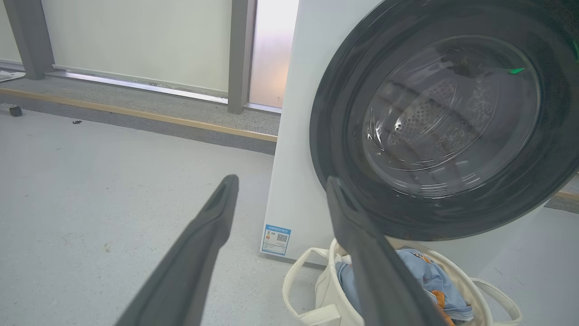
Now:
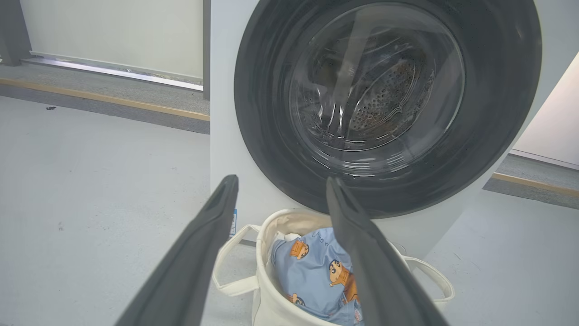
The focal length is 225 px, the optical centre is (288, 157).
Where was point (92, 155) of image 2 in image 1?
[126, 170]
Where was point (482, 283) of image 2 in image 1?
[525, 298]
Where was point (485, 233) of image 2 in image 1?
[518, 246]
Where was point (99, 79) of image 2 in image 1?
[124, 93]
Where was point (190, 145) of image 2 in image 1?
[219, 159]
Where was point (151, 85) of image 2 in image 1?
[175, 98]
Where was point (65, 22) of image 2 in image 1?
[90, 37]
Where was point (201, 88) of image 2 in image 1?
[225, 101]
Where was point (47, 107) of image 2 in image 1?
[73, 121]
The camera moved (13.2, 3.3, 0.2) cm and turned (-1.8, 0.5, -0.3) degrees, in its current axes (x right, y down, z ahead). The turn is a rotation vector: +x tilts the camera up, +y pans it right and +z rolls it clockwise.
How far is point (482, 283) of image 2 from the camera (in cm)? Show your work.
In image 1: (525, 298)
Lens distortion: too large to triangulate
Depth ≈ 67.9 cm
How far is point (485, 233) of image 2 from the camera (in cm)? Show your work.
In image 1: (518, 246)
Lens distortion: too large to triangulate
Depth ≈ 89.7 cm
